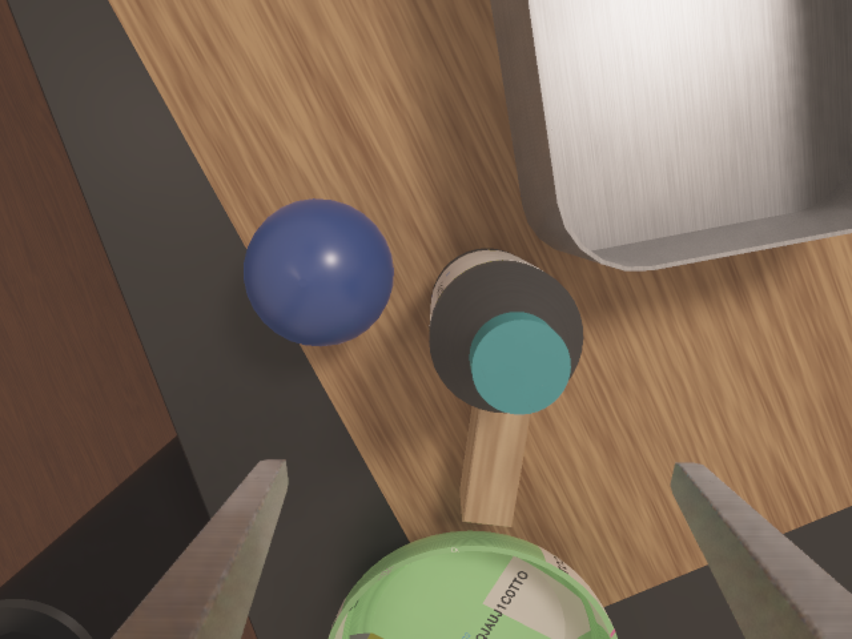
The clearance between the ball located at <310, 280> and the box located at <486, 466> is 6 cm.
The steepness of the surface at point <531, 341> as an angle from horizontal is 0 degrees.
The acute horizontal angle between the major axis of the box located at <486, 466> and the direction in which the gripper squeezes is 83 degrees.
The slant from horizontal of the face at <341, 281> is 25 degrees.
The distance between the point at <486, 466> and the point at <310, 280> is 13 cm.
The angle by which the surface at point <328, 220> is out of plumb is 39 degrees.
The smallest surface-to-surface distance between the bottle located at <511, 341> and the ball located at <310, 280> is 2 cm.
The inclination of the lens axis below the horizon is 79 degrees.
